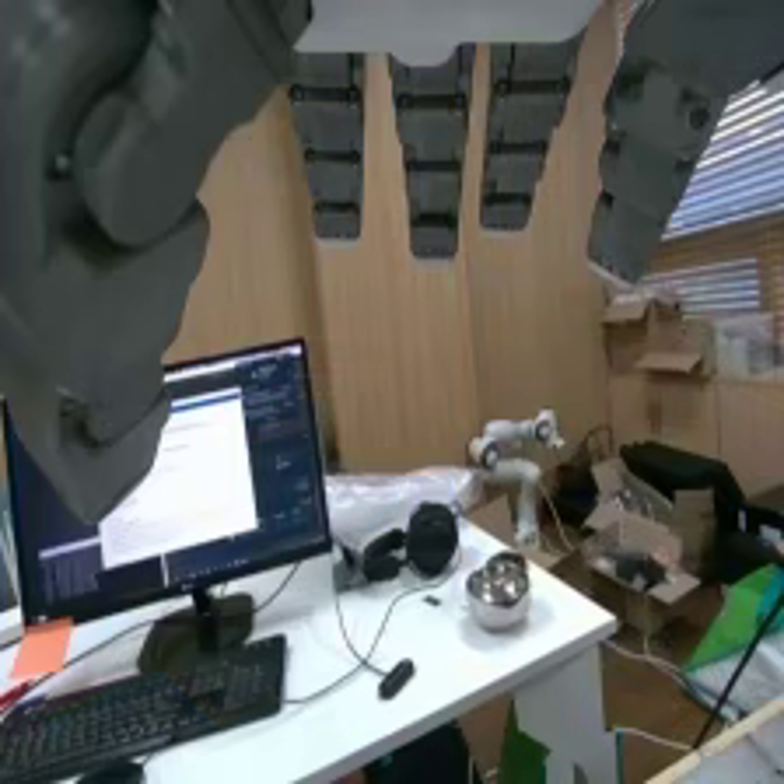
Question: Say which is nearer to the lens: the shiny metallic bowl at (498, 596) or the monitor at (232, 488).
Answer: The shiny metallic bowl is nearer the lens.

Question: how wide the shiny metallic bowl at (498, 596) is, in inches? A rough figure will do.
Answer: Looks like 4 inches.

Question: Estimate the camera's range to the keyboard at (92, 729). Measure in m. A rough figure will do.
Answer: 0.72 meters from the camera.

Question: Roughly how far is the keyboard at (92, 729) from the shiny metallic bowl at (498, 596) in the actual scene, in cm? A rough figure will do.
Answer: About 65 centimeters.

